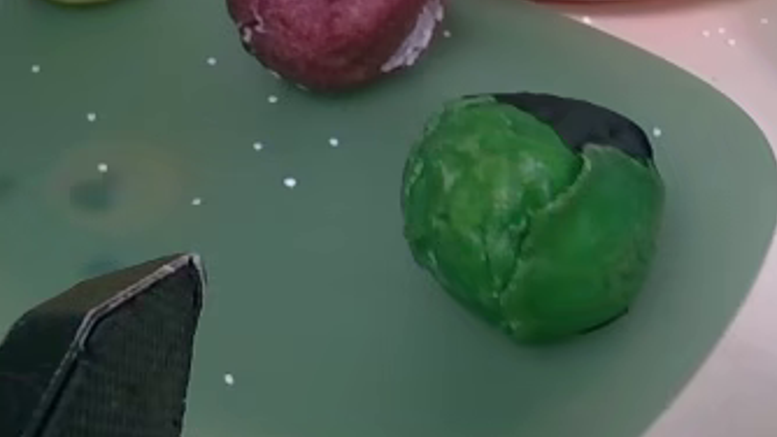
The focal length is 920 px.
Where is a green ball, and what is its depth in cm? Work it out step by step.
Pixel: (531, 194)
Edges: (403, 217), (659, 217)
Apparent size = 659 − 403 = 256 px
Physical size ≈ 5.9 cm
Depth = focal length × physical size ÷ apparent size = 920 × 5.9 ÷ 256 = 21.2 cm
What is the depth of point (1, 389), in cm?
6.9
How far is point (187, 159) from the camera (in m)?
0.280
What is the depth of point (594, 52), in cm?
30.5
